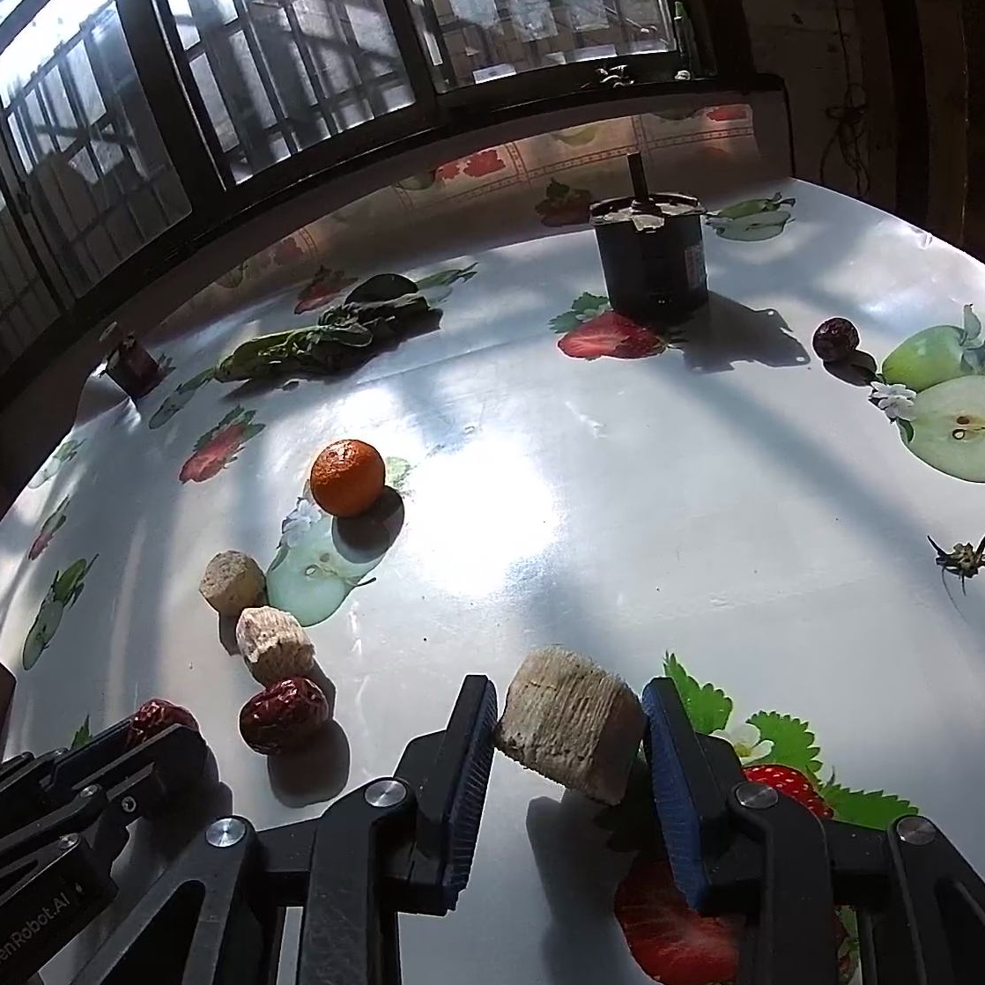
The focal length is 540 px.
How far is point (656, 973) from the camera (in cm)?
9.1
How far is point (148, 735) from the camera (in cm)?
14.2
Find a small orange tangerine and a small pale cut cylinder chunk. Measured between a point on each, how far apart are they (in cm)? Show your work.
Small orange tangerine: pixel (349, 472), depth ≈ 20.2 cm
Small pale cut cylinder chunk: pixel (573, 722), depth ≈ 10.7 cm
Offset in the image plane ≈ 10.9 cm
Depth offset = 20.2 - 10.7 = 9.5 cm
Distance = √(offset in the image plane² + depth offset²) = √(10.9² + 9.5²) = 14.5 cm
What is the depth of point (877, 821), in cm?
10.0
